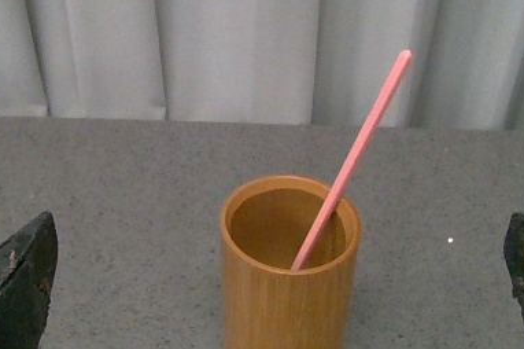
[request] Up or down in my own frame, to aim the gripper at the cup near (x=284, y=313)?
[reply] down
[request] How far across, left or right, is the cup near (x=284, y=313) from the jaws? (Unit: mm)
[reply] right 24 millimeters
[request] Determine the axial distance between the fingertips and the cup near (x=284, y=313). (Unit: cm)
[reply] approximately 12.7 centimeters
